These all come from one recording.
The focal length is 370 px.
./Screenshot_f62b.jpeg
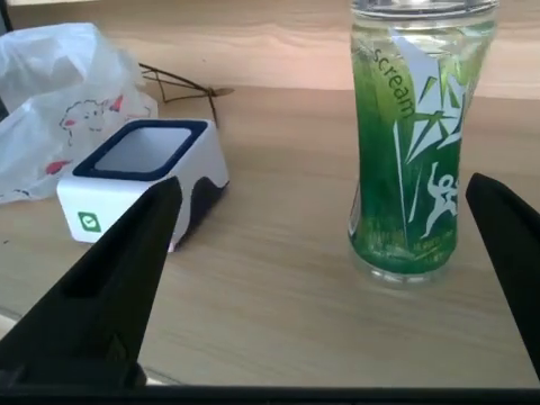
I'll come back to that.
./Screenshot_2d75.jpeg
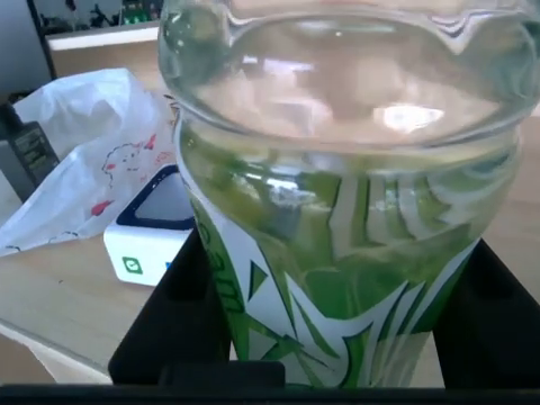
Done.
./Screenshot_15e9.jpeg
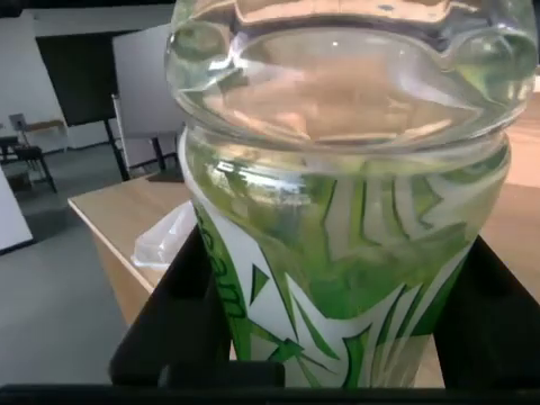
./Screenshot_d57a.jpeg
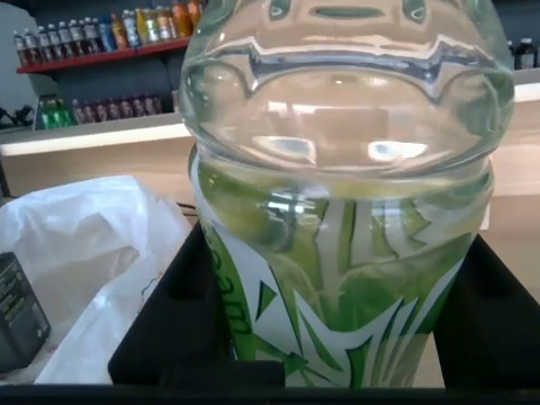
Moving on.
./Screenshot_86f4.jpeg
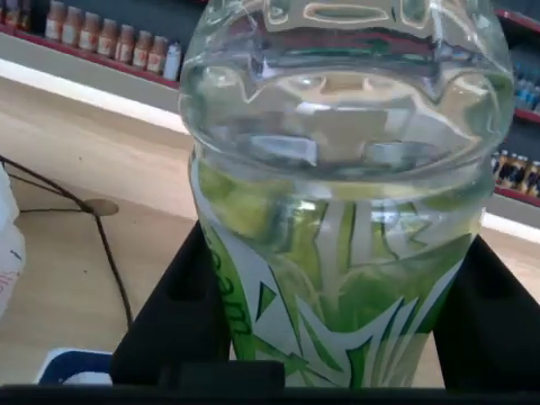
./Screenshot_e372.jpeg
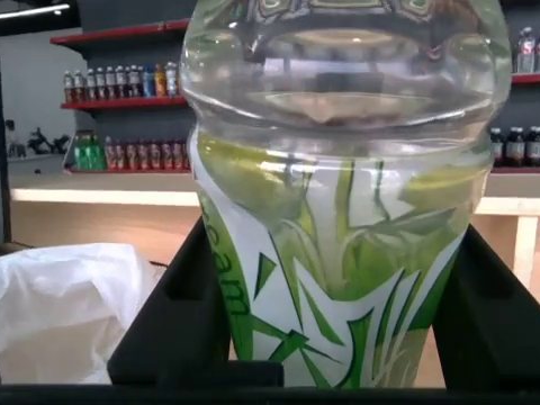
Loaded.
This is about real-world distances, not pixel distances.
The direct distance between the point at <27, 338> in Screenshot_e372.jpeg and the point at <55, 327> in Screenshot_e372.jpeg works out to 27 millimetres.
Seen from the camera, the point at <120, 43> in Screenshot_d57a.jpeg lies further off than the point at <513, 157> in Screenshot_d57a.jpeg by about 1478 millimetres.
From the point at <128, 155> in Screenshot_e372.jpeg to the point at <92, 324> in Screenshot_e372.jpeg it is 1801 millimetres.
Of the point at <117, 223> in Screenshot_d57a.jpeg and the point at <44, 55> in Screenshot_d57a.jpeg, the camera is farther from the point at <44, 55> in Screenshot_d57a.jpeg.
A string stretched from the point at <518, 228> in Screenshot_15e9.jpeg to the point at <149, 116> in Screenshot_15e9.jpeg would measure 1065 millimetres.
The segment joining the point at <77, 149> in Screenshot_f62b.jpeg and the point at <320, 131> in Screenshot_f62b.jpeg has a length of 266 millimetres.
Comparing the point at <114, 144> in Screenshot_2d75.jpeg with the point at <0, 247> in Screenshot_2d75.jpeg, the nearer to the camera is the point at <0, 247> in Screenshot_2d75.jpeg.
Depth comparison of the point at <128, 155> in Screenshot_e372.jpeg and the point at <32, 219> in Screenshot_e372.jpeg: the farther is the point at <128, 155> in Screenshot_e372.jpeg.
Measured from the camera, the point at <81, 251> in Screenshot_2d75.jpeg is 401 millimetres away.
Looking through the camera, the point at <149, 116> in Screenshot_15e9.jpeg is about 1187 millimetres away.
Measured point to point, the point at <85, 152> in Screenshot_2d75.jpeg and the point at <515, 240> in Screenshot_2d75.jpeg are 434 millimetres apart.
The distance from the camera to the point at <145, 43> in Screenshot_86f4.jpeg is 1802 millimetres.
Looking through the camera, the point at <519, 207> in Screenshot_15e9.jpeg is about 465 millimetres away.
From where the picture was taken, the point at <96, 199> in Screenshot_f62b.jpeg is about 277 millimetres away.
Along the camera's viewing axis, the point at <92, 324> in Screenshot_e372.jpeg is 454 millimetres out.
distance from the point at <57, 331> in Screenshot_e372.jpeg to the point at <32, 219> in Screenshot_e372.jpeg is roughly 395 millimetres
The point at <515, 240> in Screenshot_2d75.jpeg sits 285 millimetres from the camera.
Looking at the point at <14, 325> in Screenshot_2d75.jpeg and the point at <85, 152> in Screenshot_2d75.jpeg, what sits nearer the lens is the point at <14, 325> in Screenshot_2d75.jpeg.
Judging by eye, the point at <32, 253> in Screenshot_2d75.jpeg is 416 millimetres from the camera.
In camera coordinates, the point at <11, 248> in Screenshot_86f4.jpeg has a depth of 325 millimetres.
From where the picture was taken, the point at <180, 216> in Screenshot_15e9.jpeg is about 595 millimetres away.
